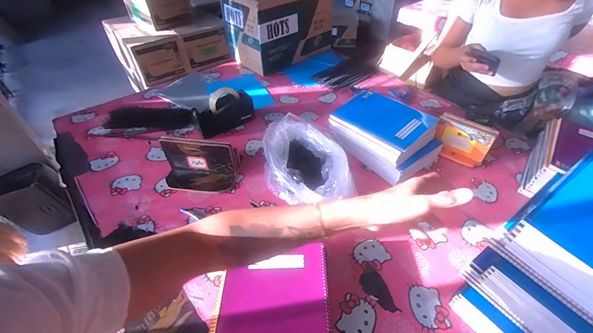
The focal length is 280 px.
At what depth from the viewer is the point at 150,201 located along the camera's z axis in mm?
786

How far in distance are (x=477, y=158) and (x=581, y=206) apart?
0.49m

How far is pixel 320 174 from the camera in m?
0.80

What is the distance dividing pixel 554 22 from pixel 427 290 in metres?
0.93

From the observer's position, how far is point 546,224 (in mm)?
359

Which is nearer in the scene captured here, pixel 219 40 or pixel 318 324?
pixel 318 324

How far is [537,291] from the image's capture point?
16.35 inches

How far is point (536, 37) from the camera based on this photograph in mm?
896

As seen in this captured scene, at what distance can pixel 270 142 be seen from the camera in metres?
0.83

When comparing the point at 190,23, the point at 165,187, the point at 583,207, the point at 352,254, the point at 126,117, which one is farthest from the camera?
the point at 190,23

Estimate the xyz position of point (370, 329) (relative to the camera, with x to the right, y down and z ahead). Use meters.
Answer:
(0.142, 0.313, 0.540)

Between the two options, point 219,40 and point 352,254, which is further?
point 219,40

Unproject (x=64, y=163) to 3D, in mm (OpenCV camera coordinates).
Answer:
(-749, -9, 934)

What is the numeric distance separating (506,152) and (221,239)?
3.166 ft

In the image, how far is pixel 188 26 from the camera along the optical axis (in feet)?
7.61

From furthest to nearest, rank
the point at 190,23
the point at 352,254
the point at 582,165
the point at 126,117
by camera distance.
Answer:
the point at 190,23
the point at 126,117
the point at 352,254
the point at 582,165

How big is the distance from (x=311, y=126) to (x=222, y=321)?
1.720 ft

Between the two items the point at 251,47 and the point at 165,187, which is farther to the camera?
the point at 251,47

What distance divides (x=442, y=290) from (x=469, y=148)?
17.90 inches

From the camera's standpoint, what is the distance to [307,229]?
0.37 meters

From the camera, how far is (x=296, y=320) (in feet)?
1.61

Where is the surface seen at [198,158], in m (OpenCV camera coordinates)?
(-0.273, -0.023, 0.796)

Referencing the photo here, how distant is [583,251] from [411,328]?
0.32 metres
